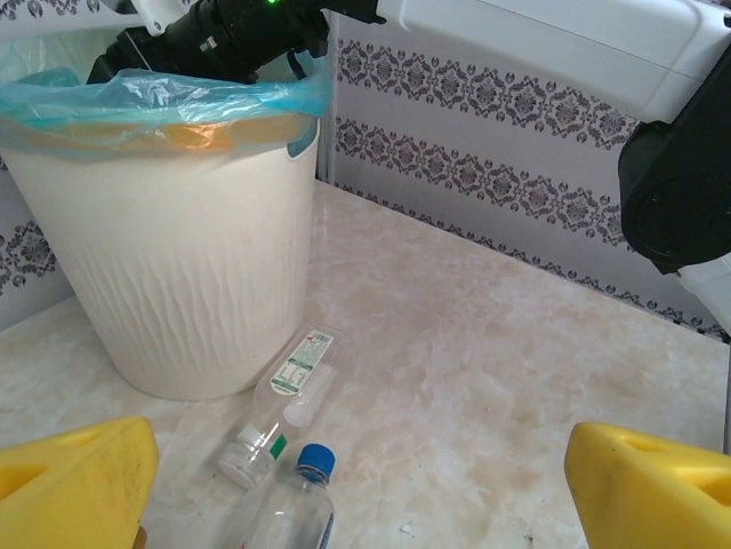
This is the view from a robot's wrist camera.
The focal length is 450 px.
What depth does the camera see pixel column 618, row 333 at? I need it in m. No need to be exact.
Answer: 0.57
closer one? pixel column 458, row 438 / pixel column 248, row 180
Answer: pixel column 248, row 180
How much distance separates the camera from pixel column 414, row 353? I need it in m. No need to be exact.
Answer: 0.52
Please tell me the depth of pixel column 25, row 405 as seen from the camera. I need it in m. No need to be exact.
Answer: 0.44
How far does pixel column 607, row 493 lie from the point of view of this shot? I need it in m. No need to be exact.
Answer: 0.08
